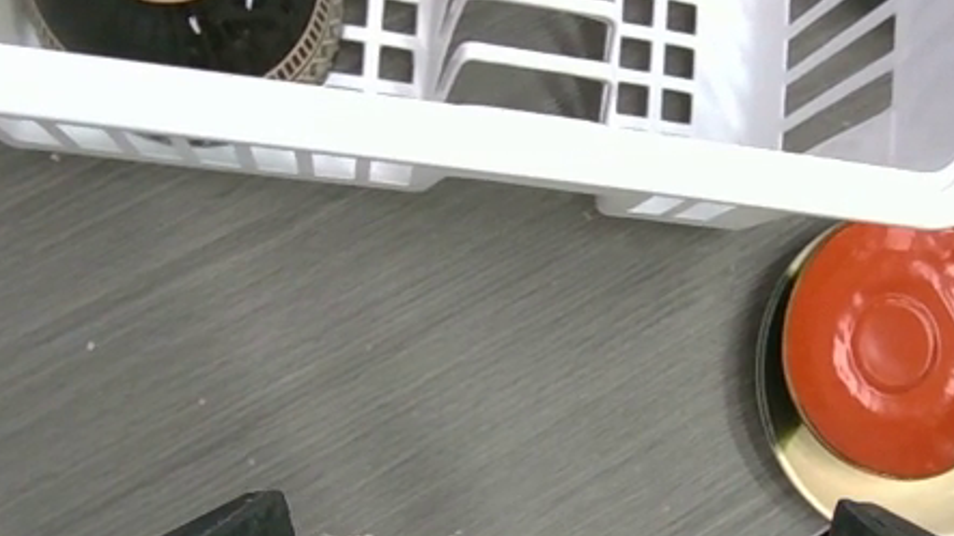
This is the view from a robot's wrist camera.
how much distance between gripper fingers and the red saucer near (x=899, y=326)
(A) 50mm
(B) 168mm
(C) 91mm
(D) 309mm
D
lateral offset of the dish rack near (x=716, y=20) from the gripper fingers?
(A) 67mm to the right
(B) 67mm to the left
A
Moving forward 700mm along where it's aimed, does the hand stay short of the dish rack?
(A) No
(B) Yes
A
